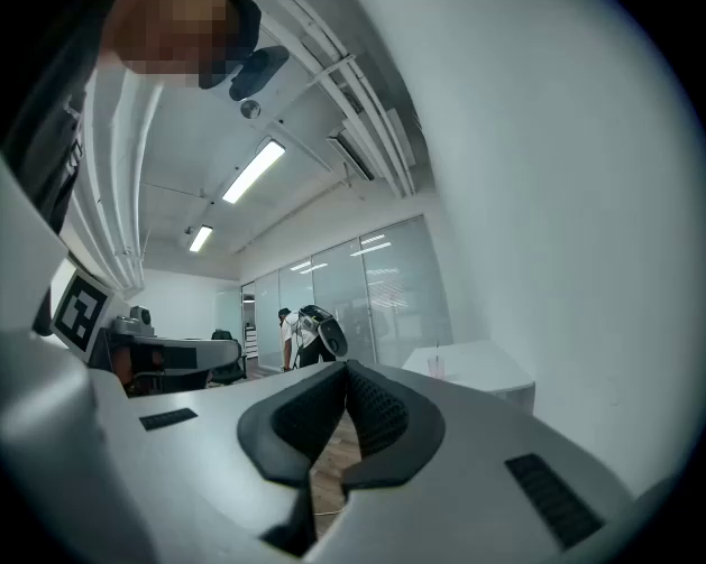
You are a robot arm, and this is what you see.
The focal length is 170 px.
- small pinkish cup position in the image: (436, 363)
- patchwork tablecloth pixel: Not in frame.
